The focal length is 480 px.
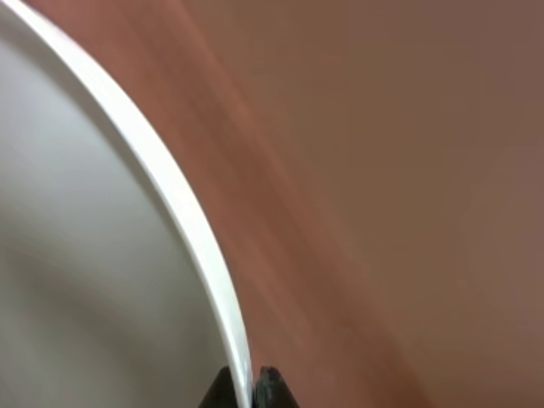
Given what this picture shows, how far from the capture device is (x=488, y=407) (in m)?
0.76

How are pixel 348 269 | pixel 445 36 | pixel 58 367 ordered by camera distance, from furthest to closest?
pixel 348 269 > pixel 445 36 > pixel 58 367

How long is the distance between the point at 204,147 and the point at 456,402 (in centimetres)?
58.9

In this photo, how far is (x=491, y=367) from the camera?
2.314 feet

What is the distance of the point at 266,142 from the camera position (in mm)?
628

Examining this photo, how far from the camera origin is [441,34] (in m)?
0.47

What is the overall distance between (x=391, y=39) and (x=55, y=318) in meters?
0.46

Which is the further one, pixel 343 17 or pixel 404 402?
pixel 404 402

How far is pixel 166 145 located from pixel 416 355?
51.5 centimetres

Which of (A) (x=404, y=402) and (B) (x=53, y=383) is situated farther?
(A) (x=404, y=402)

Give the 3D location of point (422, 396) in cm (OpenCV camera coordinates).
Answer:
(24.9, 32.2, 80.3)

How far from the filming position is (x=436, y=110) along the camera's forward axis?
52.0 cm

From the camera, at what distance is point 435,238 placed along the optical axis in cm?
61.4

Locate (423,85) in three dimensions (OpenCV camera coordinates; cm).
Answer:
(15.7, -12.4, 51.0)

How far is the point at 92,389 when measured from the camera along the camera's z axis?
11.8 cm

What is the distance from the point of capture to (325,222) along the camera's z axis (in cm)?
66.5

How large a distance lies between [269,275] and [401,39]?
294 mm

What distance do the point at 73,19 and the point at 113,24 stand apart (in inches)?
1.87

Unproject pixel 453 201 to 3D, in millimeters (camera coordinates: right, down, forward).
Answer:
(212, -2, 575)

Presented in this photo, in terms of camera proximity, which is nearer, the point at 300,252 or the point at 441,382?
the point at 300,252

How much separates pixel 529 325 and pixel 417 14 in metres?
0.43

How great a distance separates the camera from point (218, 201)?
531 millimetres

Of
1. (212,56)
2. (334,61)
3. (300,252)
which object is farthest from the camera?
(300,252)
